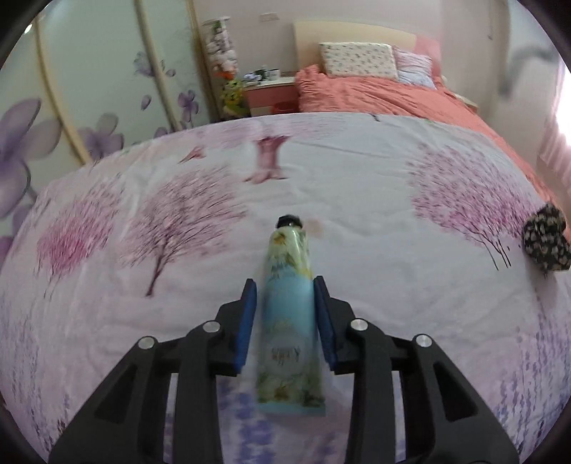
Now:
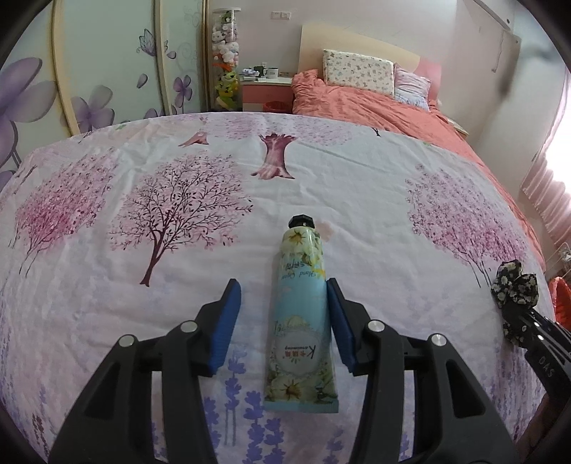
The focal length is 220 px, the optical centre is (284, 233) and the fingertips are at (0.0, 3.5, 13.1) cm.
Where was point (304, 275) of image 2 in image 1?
[288, 276]
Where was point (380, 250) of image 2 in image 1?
[378, 240]
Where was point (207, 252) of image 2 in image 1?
[202, 261]
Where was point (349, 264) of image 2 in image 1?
[342, 259]
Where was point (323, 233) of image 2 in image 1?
[314, 231]
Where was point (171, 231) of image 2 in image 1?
[171, 245]
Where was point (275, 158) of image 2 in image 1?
[268, 161]
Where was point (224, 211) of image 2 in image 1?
[218, 220]
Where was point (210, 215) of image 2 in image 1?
[206, 225]
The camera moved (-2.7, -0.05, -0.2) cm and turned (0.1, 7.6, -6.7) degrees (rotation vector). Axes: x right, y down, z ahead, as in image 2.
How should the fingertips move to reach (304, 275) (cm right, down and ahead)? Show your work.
Match in image 1: (288, 276)
Lens distortion: small
Without the rotation = (288, 276) rotated by (-0.1, -7.6, 6.7) degrees = (254, 275)
Shift in x = 254 − 304 = -50 px
Pixels from centre = 254 − 284 = -30 px
Depth = (focal length × move right − pixels from centre × move ahead) ÷ shift = (220 × (-2.7) − (-30) × (-0.2)) ÷ (-50) = (-594 − 6) ÷ (-50) = -600 ÷ (-50) = 12.0 cm
Right of the camera = (x − centre x) × depth ÷ focal length = (304 − 284) × 12.0 ÷ 220 = 1.1 cm
Down from the camera = (y − centre y) × depth ÷ focal length = (275 − 233) × 12.0 ÷ 220 = 2.3 cm
Offset = (right, down, depth) − fingertips = (1.1, 2.3, 12.0) − (0.0, 3.5, 13.1) = (1.1, -1.2, -1.1) cm
Is that point where the fingertips would close? maybe
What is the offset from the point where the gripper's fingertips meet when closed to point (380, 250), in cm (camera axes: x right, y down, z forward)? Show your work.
Match in image 1: (378, 240)
Lens distortion: small
Without the rotation = (378, 240) rotated by (-0.1, -7.6, 6.7) degrees = (344, 249)
Shift in x = 344 − 380 = -36 px
Pixels from centre = 344 − 284 = 60 px
Depth = (focal length × move right − pixels from centre × move ahead) ÷ shift = (220 × (-2.7) − 60 × (-0.2)) ÷ (-36) = (-594 − (-12)) ÷ (-36) = -582 ÷ (-36) = 16.2 cm
Right of the camera ≈ 7.6 cm
Down from the camera ≈ 1.3 cm
Offset = (right, down, depth) − fingertips = (7.6, 1.3, 16.2) − (0.0, 3.5, 13.1) = (7.6, -2.2, 3.1) cm
Is that point where the fingertips would close? no
